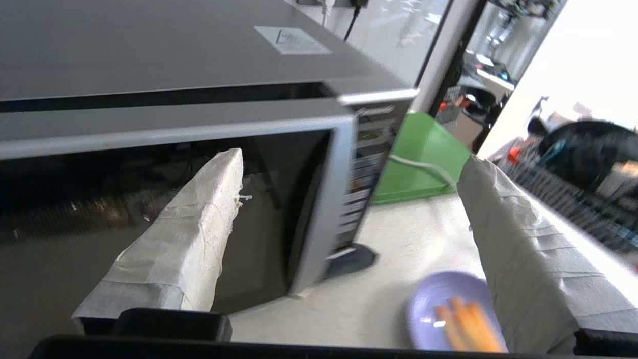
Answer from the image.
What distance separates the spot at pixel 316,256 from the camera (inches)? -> 14.9 inches.
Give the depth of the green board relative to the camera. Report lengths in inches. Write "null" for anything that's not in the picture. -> 29.6 inches.
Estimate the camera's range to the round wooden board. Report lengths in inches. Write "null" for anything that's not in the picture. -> null
